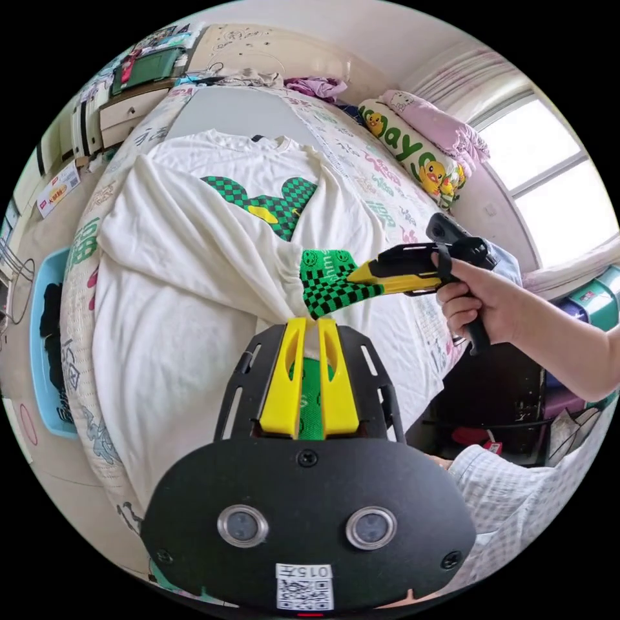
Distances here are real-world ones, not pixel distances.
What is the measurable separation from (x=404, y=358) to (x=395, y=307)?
105mm

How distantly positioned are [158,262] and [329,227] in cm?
26.7

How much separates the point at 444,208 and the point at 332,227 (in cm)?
141.8

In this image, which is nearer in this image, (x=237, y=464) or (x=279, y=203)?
(x=237, y=464)

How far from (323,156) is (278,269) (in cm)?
38.7

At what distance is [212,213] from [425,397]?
50.9 cm

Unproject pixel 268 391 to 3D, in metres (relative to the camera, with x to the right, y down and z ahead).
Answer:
(-0.019, 0.032, 0.074)

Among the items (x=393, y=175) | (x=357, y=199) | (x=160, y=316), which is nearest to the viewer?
(x=160, y=316)

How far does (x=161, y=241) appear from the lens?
0.169m

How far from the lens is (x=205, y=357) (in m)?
0.174

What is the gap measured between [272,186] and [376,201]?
0.347m

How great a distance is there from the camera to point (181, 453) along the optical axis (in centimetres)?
13.0

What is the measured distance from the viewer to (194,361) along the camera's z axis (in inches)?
6.62

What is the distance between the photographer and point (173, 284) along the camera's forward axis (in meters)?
0.173

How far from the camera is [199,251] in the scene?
18.7 centimetres

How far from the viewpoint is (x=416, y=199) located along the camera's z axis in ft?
2.299

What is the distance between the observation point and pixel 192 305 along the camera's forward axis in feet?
0.596

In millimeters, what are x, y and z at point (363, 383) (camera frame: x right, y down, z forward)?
(23, 30, 77)

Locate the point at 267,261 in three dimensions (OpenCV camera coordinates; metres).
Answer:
(-0.054, -0.067, 0.213)

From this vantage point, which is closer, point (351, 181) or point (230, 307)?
point (230, 307)

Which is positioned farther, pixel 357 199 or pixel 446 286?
pixel 357 199

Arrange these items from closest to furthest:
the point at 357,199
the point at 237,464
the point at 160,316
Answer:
the point at 237,464
the point at 160,316
the point at 357,199

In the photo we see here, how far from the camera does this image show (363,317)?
0.929 feet
